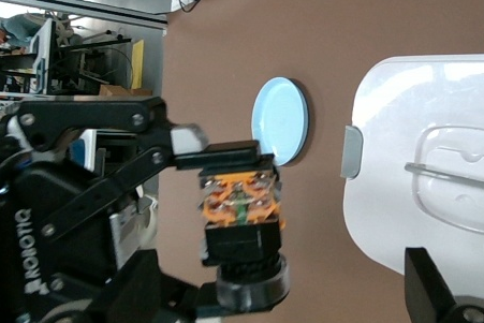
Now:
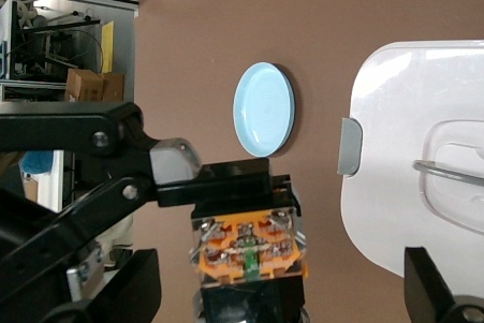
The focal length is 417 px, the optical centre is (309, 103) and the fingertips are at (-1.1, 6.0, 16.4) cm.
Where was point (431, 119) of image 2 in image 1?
[423, 126]
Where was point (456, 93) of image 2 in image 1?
[444, 102]
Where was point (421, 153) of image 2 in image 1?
[413, 157]
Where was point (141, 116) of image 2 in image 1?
[166, 107]
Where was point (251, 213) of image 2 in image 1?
[241, 173]
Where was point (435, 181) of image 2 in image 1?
[425, 182]
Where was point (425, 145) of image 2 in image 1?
[417, 149]
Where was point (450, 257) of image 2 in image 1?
[437, 251]
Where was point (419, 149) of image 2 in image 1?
[411, 153]
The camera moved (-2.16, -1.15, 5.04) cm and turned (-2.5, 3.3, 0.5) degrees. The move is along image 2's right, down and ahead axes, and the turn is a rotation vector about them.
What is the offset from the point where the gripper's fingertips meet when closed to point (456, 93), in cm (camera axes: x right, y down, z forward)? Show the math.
In image 1: (444, 102)
Lens distortion: small
Without the rotation = (444, 102) rotated by (2.5, -3.3, -0.5) degrees = (418, 83)
Disparity in x = 418 − 456 = -38 px
Pixels from centre = 418 − 309 = 109 px
Depth = (focal length × move right − pixels from centre × move ahead) / disparity = (417 × (-2.16) − 109 × 5.04) / (-38) = (-900.72 − 549.36) / (-38) = -1450.08 / (-38) = 38.2 cm
Right of the camera = (x − centre x) × depth / focal length = (456 − 309) × 38.2 / 417 = 13.5 cm
Down from the camera = (y − centre y) × depth / focal length = (93 − 103) × 38.2 / 417 = -0.9 cm
From the fingertips = (right, down, depth) − fingertips = (13.5, -0.9, 38.2) − (-1.1, 6.0, 16.4) = (14.6, -6.9, 21.8) cm
Between the fingers? no
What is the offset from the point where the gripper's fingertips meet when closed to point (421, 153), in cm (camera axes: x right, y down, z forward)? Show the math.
In image 1: (413, 157)
Lens distortion: small
Without the rotation = (413, 157) rotated by (2.5, -3.3, -0.5) degrees = (388, 137)
Disparity in x = 388 − 421 = -33 px
Pixels from centre = 388 − 309 = 79 px
Depth = (focal length × move right − pixels from centre × move ahead) / disparity = (417 × (-2.16) − 79 × 5.04) / (-33) = (-900.72 − 398.16) / (-33) = -1298.88 / (-33) = 39.4 cm
Right of the camera = (x − centre x) × depth / focal length = (421 − 309) × 39.4 / 417 = 10.6 cm
Down from the camera = (y − centre y) × depth / focal length = (153 − 103) × 39.4 / 417 = 4.7 cm
From the fingertips = (right, down, depth) − fingertips = (10.6, 4.7, 39.4) − (-1.1, 6.0, 16.4) = (11.7, -1.3, 23.0) cm
Between the fingers? no
